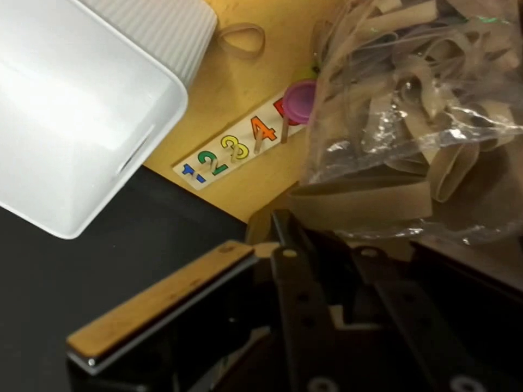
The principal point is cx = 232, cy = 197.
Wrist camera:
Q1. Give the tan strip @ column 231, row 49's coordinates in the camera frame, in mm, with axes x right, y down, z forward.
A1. (2, -160, 435)

